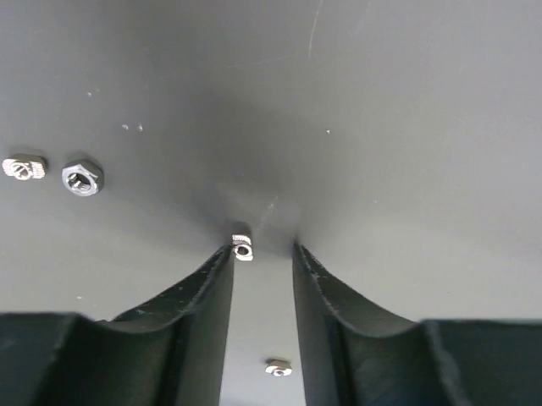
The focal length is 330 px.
What depth would a depth sensor at the camera report for pixel [116, 182] (centimetres)? Number only.
13.1

Is pixel [172, 33] further back in the scene than pixel [185, 236]? Answer yes or no.
no

Which is closer to where the photo was taken from, pixel [47, 25] or pixel [441, 257]?
pixel [47, 25]

